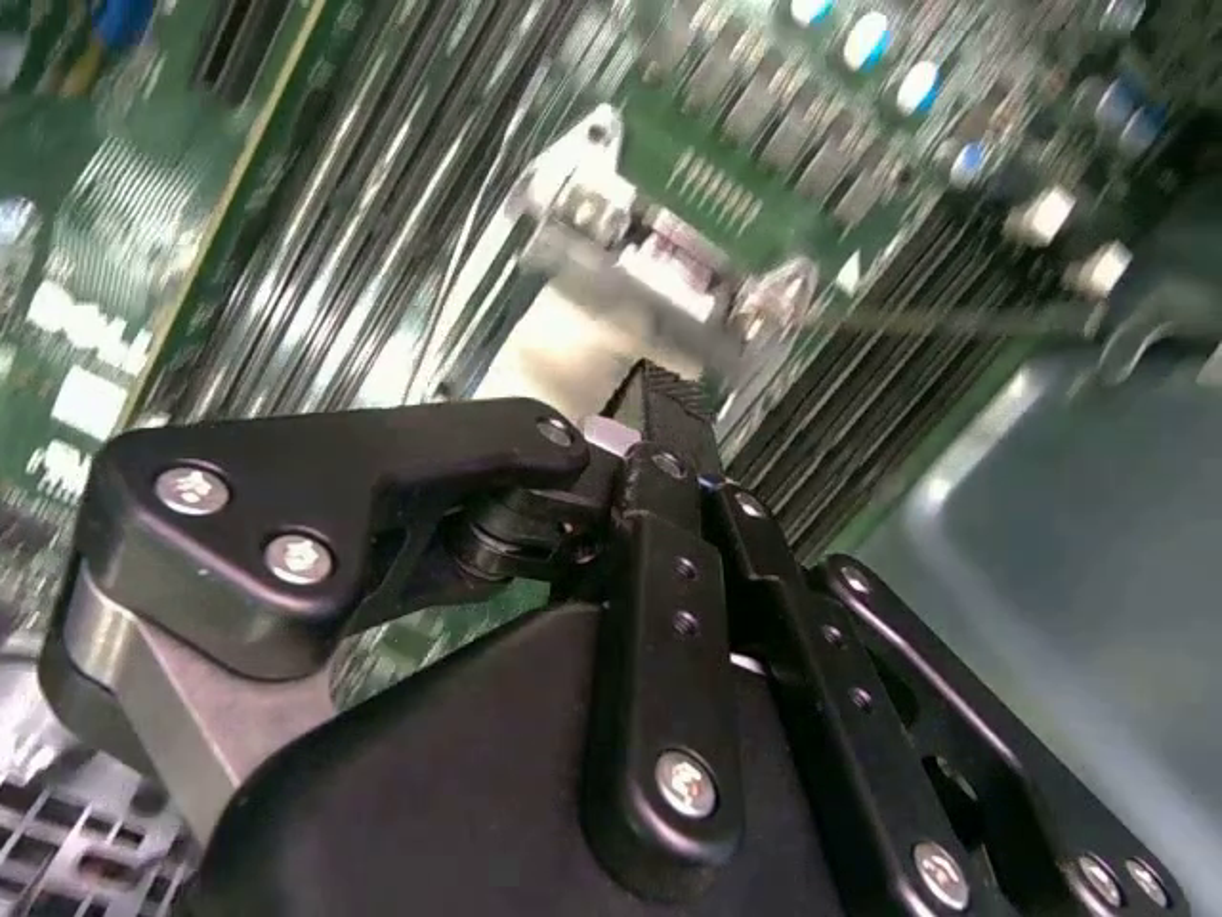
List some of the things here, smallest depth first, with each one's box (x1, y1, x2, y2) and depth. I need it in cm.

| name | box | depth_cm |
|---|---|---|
| black memory module slot | [193, 0, 292, 105] | 14.0 |
| green circuit board | [0, 2, 363, 619] | 15.9 |
| gray plastic panel | [859, 355, 1222, 915] | 16.2 |
| green circuit board | [613, 0, 1092, 292] | 16.2 |
| silver capacitor | [1075, 76, 1138, 138] | 16.2 |
| silver capacitor | [1115, 109, 1163, 159] | 16.4 |
| metal grille | [0, 778, 191, 917] | 22.8 |

